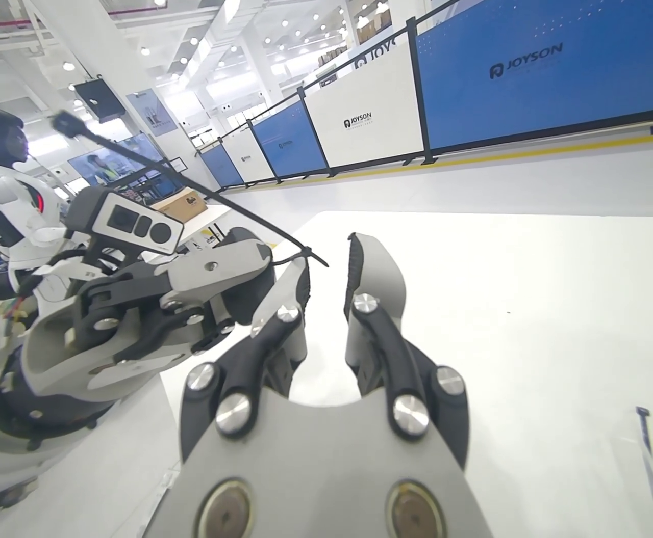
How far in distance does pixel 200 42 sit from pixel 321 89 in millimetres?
4451

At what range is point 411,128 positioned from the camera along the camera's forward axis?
2.195 metres

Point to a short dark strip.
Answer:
(643,428)

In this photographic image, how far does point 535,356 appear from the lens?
0.784ft

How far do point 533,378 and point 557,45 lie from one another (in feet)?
7.408

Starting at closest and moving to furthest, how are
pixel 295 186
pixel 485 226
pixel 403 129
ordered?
pixel 485 226
pixel 403 129
pixel 295 186

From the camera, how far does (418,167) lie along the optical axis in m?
2.272

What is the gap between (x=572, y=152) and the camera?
1539 mm

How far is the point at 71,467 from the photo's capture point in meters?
1.132

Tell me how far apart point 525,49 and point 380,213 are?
1954 millimetres

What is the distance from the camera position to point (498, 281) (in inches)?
12.57

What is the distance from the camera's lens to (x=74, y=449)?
3.990ft

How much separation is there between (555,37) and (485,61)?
37.0 cm

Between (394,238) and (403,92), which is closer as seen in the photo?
(394,238)

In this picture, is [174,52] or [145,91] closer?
[145,91]

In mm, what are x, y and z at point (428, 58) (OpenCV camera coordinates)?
(767, -1568, 1801)

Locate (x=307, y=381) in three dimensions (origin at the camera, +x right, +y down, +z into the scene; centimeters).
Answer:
(-3.0, 16.6, 30.7)

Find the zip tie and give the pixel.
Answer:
[245,215]

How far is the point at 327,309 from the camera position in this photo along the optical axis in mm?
399
